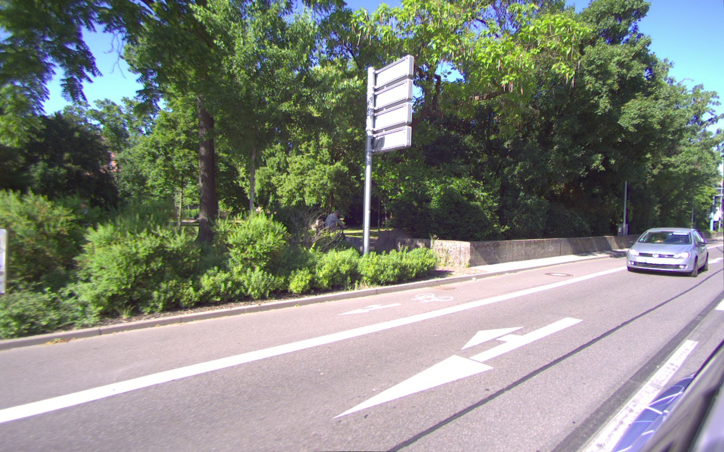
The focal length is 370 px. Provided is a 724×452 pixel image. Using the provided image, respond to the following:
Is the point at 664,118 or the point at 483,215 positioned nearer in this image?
the point at 483,215

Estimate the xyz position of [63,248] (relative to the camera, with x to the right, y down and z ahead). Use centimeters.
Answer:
(-495, 44, 631)

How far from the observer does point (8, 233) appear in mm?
5056

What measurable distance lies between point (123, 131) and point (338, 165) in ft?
183

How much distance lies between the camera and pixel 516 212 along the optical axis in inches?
688

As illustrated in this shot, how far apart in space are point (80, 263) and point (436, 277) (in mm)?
7583

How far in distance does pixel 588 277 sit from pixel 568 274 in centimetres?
52

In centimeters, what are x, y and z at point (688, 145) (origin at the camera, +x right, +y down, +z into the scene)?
(2480, -549, 2803)

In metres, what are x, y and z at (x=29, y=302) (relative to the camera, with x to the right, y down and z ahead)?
(-4.27, 1.01, 4.87)

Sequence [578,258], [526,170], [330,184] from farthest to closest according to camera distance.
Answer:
1. [330,184]
2. [526,170]
3. [578,258]

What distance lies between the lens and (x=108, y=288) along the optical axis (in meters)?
5.48

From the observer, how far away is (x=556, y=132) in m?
19.4

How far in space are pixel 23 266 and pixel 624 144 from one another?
80.5ft

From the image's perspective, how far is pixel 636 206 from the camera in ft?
84.9

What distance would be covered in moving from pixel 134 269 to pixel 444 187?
10566 mm

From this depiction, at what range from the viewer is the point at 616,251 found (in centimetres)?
1986

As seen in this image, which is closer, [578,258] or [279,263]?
[279,263]

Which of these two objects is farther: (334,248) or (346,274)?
(334,248)

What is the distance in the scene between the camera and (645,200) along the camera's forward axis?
2740cm

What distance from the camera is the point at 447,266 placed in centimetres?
1145

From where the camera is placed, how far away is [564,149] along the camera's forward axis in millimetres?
18521

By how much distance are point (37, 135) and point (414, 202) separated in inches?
1418

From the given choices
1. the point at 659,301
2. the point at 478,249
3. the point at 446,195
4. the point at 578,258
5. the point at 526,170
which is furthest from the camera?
the point at 526,170
